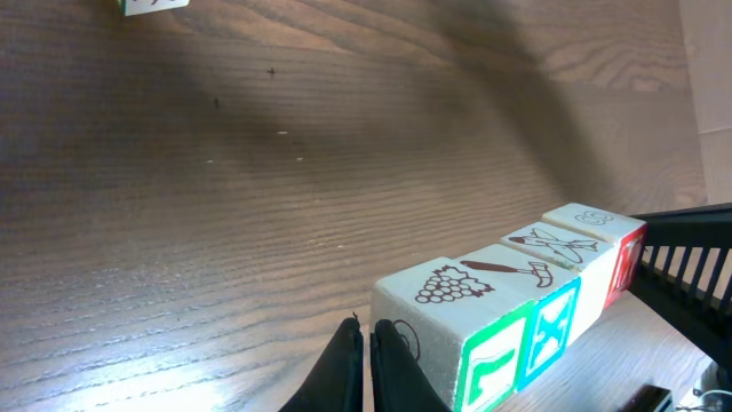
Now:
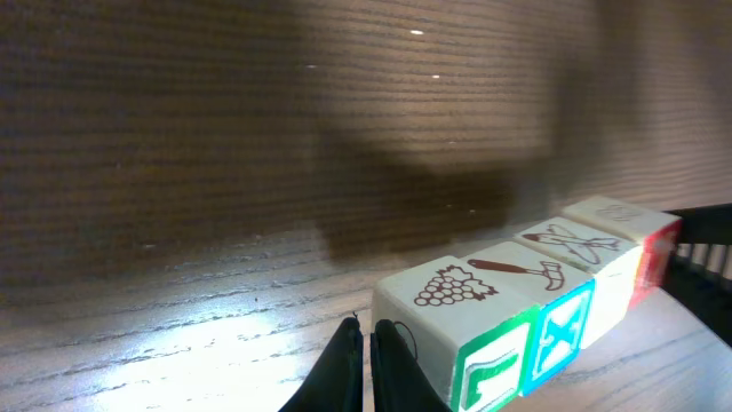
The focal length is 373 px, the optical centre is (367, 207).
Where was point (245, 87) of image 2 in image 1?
[164, 179]
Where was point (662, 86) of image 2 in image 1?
[482, 147]
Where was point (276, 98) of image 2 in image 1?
[185, 184]
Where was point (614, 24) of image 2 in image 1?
[432, 111]
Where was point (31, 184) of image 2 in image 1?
[20, 251]
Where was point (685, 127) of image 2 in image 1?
[509, 173]
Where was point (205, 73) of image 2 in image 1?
[136, 173]
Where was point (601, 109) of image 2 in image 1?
[434, 167]
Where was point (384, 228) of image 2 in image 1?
[272, 263]
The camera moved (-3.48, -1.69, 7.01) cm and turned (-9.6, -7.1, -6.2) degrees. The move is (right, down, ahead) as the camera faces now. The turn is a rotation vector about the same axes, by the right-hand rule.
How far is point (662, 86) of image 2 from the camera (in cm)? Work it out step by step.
In image 1: (482, 147)
Lens distortion: small
With the camera's turn undone = (482, 147) rotated by (9.6, 7.1, 6.2) degrees = (551, 93)
Parallax in x = 551 − 662 = -111 px
Pixels from centre = 551 − 367 = 184 px
Depth = (focal length × move right − pixels from centre × move ahead) / parallax = (373 × (-3.48) − 184 × 7.01) / (-111) = (-1298.04 − 1289.84) / (-111) = -2587.88 / (-111) = 23.3 cm
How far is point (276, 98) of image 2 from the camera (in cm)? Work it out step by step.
In image 1: (185, 184)
Lens distortion: small
With the camera's turn undone = (185, 184) rotated by (9.6, 7.1, 6.2) degrees = (242, 106)
Parallax in x = 242 − 276 = -34 px
Pixels from centre = 242 − 367 = -125 px
Depth = (focal length × move right − pixels from centre × move ahead) / parallax = (373 × (-3.48) − (-125) × 7.01) / (-34) = (-1298.04 − (-876.25)) / (-34) = -421.79 / (-34) = 12.4 cm
